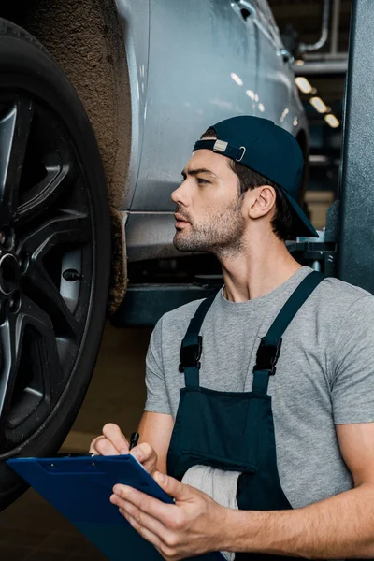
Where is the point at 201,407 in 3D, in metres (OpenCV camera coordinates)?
(0.03, 0.27, 1.54)

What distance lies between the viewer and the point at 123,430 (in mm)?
3451

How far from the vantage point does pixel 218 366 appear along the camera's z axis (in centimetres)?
159

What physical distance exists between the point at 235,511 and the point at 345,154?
0.96m

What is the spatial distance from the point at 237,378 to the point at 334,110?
63.4 feet

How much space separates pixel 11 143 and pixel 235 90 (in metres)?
1.24

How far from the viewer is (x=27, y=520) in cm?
265

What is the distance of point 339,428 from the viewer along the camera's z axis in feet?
4.63

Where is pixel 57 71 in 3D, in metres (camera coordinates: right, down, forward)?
(-0.27, -0.44, 1.54)

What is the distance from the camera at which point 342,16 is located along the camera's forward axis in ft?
39.4

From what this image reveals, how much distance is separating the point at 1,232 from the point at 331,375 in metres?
0.71

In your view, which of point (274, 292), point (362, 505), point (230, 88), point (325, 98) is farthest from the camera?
point (325, 98)

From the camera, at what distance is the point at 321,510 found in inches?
51.1

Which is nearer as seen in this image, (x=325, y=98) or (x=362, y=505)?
(x=362, y=505)

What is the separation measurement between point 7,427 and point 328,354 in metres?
0.66

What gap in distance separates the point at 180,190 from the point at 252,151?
7.4 inches

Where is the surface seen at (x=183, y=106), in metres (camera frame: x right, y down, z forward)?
(-0.01, -0.49, 2.07)

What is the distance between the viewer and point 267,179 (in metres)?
1.68

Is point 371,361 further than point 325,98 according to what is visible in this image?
No

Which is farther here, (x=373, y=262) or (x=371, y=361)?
(x=373, y=262)

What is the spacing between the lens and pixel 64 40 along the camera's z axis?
1.77m

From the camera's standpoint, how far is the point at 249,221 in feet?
5.53

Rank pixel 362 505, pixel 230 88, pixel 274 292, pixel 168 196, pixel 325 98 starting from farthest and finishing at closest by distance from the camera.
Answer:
pixel 325 98 → pixel 230 88 → pixel 168 196 → pixel 274 292 → pixel 362 505
